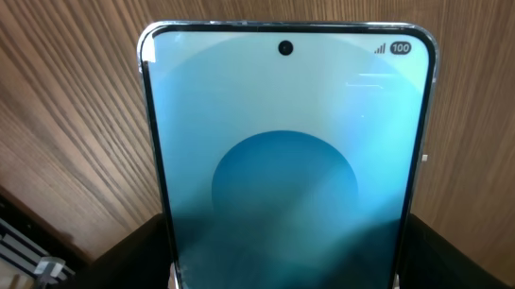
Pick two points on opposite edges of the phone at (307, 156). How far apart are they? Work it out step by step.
Actual size ≈ 7.1 cm
Edges: (155, 156), (420, 156)
Size in the image = 420 - 155 = 265 px
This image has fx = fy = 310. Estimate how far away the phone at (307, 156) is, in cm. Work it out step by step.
Distance = focal length * actual size / size in the image = 310 * 7.1 / 265 = 8.3 cm
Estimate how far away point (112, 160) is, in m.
0.31
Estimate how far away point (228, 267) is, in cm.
9.6
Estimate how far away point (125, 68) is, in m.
0.25
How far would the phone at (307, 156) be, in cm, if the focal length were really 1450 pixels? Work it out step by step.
Distance = focal length * actual size / size in the image = 1450 * 7.1 / 265 = 38.8 cm
